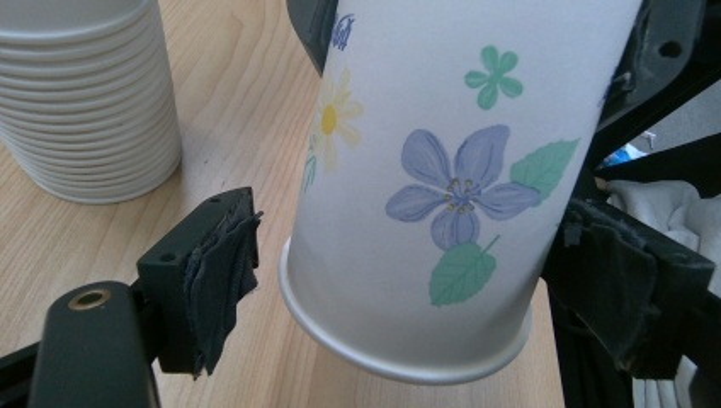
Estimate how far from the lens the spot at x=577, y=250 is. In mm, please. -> 78
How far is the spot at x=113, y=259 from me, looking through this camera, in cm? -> 17.1
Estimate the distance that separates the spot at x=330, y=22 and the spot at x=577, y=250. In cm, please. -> 7.3
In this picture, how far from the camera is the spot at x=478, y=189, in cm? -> 6.2
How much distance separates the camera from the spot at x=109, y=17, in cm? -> 11.9
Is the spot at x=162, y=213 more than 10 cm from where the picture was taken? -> Yes.
